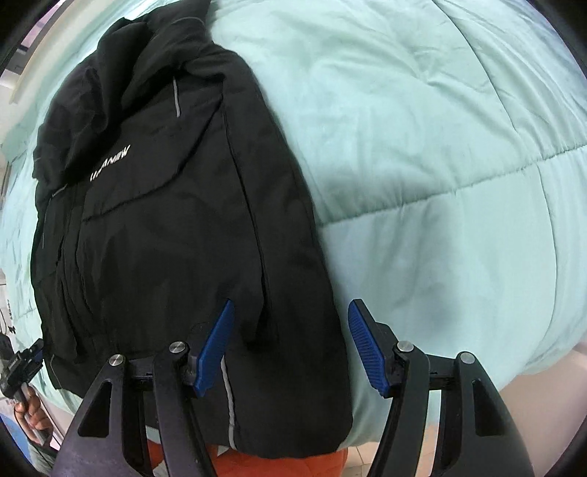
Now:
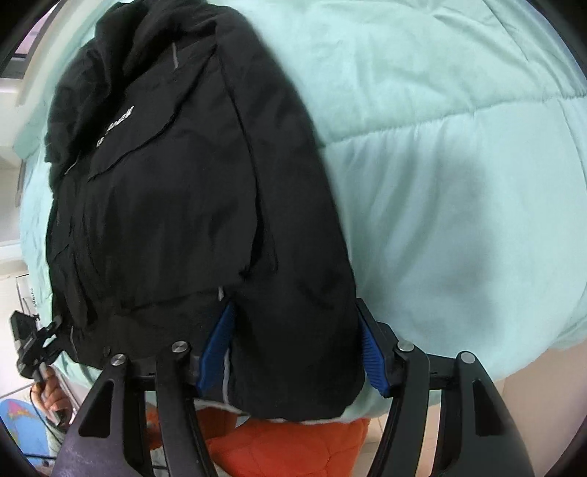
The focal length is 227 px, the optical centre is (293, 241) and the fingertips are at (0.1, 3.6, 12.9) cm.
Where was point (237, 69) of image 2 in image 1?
[245, 141]
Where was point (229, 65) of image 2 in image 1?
[236, 132]
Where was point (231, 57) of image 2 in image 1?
[238, 124]
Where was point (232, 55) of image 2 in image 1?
[240, 122]
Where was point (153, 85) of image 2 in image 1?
[152, 128]
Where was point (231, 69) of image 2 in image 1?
[237, 137]
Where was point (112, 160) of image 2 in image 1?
[109, 204]
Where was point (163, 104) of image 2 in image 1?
[165, 157]
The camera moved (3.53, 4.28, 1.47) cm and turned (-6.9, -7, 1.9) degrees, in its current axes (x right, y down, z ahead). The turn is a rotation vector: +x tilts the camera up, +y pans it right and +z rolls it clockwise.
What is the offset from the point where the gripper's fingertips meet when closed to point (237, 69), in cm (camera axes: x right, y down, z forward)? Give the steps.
Same point in image 1: (245, 141)
Lens distortion: too large to triangulate
Depth ≈ 13.7 cm
Right of the camera ≈ -4.4 cm
Down from the camera ≈ -13.7 cm
From the fingertips = (right, down, depth) - fingertips = (-4.4, -13.7, 13.7) - (0.1, 3.6, 12.9) = (-4.5, -17.3, 0.8) cm
Between the fingers? no
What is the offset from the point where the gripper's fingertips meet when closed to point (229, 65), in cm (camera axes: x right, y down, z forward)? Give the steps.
Same point in image 1: (236, 132)
Lens distortion: too large to triangulate
Depth ≈ 14.0 cm
Right of the camera ≈ -5.3 cm
Down from the camera ≈ -14.7 cm
From the fingertips = (right, down, depth) - fingertips = (-5.3, -14.7, 14.0) - (0.1, 3.6, 12.9) = (-5.4, -18.3, 1.1) cm
Between the fingers? no
